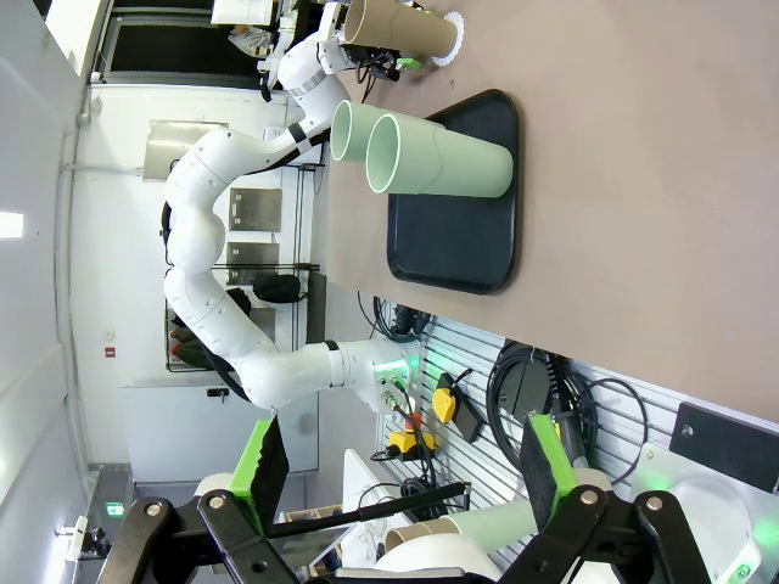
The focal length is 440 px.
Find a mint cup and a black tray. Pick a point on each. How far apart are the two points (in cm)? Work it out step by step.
Mint cup: pixel (415, 157), depth ≈ 42.6 cm
Black tray: pixel (447, 242), depth ≈ 63.2 cm
Gap across the image ≈ 8.3 cm
Depth gap = 63.2 − 42.6 = 20.6 cm
Straight-line distance = √(gap across the image² + depth gap²) = √(8.3² + 20.6²) = 22.2 cm
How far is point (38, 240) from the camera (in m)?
2.588
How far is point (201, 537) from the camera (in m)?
0.093
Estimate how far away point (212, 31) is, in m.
3.745
